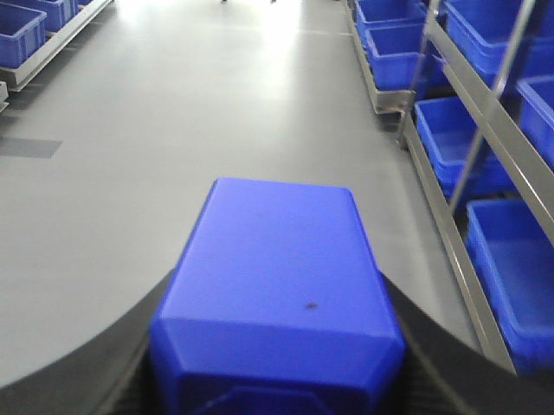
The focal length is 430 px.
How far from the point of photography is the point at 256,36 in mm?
3078

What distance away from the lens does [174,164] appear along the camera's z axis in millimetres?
1858

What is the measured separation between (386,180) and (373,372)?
179.4cm

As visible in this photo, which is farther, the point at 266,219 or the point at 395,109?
the point at 395,109

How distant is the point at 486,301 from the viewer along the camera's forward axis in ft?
3.640

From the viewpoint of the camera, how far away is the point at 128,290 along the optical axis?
1.332 meters

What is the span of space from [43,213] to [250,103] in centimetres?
116.4

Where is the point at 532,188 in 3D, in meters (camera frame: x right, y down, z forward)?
(0.563, -0.012, 0.947)

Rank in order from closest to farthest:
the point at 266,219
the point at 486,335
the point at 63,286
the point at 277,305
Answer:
the point at 277,305 → the point at 266,219 → the point at 486,335 → the point at 63,286

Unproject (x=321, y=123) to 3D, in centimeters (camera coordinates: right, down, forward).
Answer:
(23.1, -35.6, 216.2)

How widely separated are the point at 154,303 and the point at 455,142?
5.997 feet

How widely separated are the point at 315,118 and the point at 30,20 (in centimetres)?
152.2

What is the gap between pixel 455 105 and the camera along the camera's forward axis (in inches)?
68.74

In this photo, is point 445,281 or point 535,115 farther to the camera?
point 445,281

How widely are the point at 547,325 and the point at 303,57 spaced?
7.183 feet

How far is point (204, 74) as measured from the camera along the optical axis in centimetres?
257.5

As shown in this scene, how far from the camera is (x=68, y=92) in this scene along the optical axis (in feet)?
7.662

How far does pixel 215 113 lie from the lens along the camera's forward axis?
7.261ft

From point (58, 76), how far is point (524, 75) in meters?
2.360

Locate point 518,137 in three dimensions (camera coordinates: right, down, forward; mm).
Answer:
(570, -133, 1016)

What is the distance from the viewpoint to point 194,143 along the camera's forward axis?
78.27 inches

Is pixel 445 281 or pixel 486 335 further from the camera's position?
pixel 445 281

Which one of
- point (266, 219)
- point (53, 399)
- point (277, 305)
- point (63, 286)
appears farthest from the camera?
point (63, 286)
